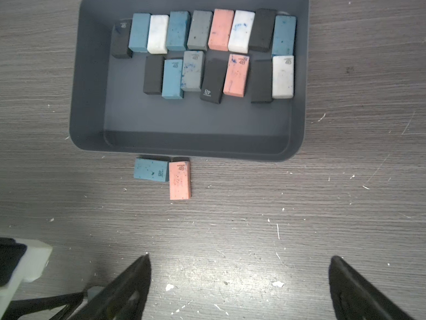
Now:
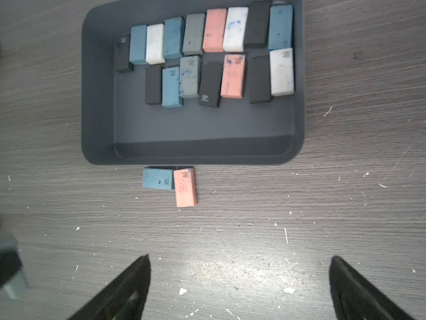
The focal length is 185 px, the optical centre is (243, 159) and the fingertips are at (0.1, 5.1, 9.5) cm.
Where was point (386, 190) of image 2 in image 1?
[369, 192]
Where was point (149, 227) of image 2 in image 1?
[137, 220]
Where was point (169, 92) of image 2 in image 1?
[170, 83]
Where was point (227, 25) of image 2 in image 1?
[234, 26]
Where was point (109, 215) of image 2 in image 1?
[91, 206]
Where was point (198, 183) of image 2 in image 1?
[193, 176]
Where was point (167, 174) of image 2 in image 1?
[162, 165]
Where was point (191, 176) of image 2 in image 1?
[187, 169]
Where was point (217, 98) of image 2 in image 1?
[219, 95]
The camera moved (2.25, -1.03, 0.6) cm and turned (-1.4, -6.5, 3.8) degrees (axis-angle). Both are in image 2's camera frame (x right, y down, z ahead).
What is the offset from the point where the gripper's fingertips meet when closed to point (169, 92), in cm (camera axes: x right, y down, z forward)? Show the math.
Match in image 1: (170, 83)
Lens distortion: small
Corrected for the turn = (170, 83) rotated by (1.4, 6.5, -3.8) degrees = (188, 85)
Shift in x = 188 - 169 = 19 px
Pixels from centre = 188 - 243 = -55 px
Depth = (focal length * move right - pixels from centre * move ahead) / shift = (185 * 2.25 - (-55) * 0.6) / 19 = (416.25 - (-33)) / 19 = 449.25 / 19 = 23.6 cm
Right of the camera: about -9.5 cm
Down from the camera: about -7.9 cm
Offset = (right, down, depth) - fingertips = (-9.5, -7.9, 23.6) - (0.1, 5.1, 9.5) = (-9.6, -13.0, 14.1) cm
Between the fingers? no
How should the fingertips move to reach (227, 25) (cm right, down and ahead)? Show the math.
Match in image 1: (234, 26)
Lens distortion: small
Corrected for the turn = (234, 26) rotated by (1.4, 6.5, -3.8) degrees = (246, 19)
Shift in x = 246 - 227 = 19 px
Pixels from centre = 246 - 243 = 3 px
Depth = (focal length * move right - pixels from centre * move ahead) / shift = (185 * 2.25 - 3 * 0.6) / 19 = (416.25 - 1.8) / 19 = 414.45 / 19 = 21.8 cm
Right of the camera: about -1.9 cm
Down from the camera: about -14.7 cm
Offset = (right, down, depth) - fingertips = (-1.9, -14.7, 21.8) - (0.1, 5.1, 9.5) = (-2.0, -19.8, 12.3) cm
Between the fingers? no
